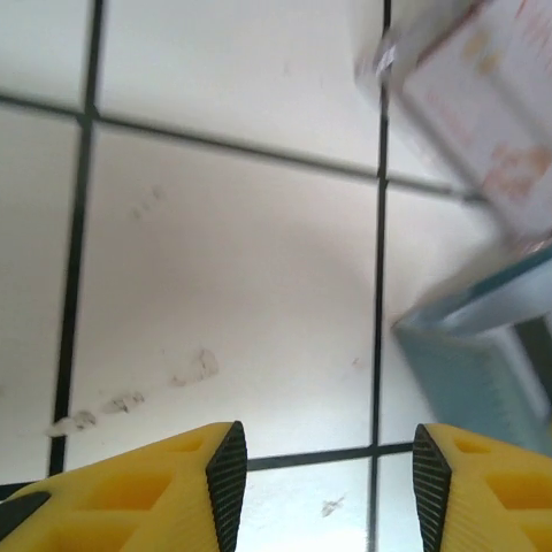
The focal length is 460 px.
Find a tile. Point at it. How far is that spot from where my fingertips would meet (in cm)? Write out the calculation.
Where the fingertips would meet: at (330, 444), depth ≈ 9.4 cm
Tile: at (15, 154), depth ≈ 11.8 cm
Ahead = object depth - fingertip depth = 11.8 - 9.4 = 2.4 cm
Right of the fingertips ≈ -8.2 cm
Down from the fingertips ≈ -6.7 cm
Total distance = sqrt(ahead^2 + right^2 + down^2) = sqrt(2.4^2 + (-8.2)^2 + (-6.7)^2) = 10.9 cm
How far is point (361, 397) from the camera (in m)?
0.16
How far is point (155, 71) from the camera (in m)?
0.14
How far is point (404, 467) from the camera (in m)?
0.17
